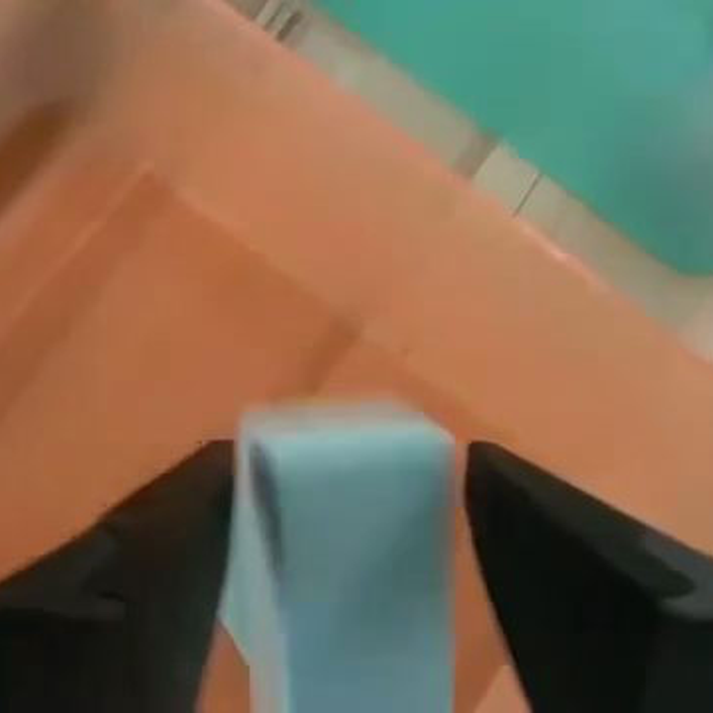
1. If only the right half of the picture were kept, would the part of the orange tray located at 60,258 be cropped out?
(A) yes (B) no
(A)
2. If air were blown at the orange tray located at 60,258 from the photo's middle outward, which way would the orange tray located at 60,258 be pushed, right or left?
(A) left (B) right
(A)
